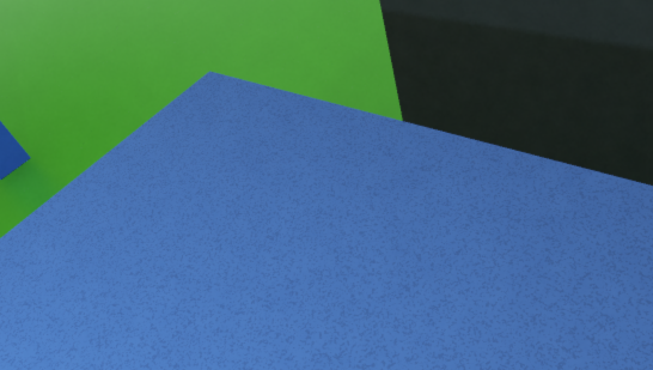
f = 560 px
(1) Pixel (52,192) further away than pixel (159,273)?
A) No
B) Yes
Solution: B) Yes
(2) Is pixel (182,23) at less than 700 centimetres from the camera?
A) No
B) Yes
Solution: B) Yes
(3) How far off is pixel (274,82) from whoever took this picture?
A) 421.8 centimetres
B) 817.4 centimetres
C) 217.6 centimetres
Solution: C) 217.6 centimetres
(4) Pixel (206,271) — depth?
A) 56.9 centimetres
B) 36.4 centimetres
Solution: B) 36.4 centimetres
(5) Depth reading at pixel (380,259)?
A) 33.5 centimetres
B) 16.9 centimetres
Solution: A) 33.5 centimetres
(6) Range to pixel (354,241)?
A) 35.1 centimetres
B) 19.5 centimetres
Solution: A) 35.1 centimetres
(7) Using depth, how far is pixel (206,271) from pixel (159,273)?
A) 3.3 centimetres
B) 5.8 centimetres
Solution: A) 3.3 centimetres
